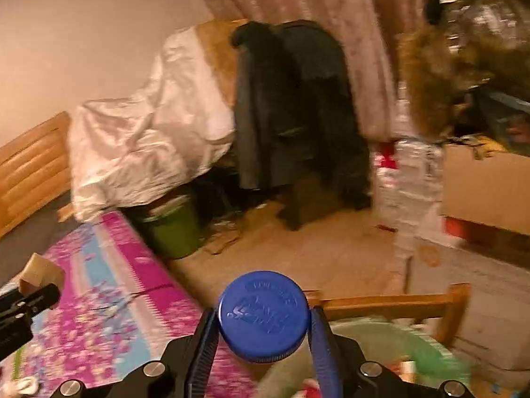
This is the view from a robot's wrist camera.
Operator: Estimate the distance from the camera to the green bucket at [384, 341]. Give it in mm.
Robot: 337 mm.
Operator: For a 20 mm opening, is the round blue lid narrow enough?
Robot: No.
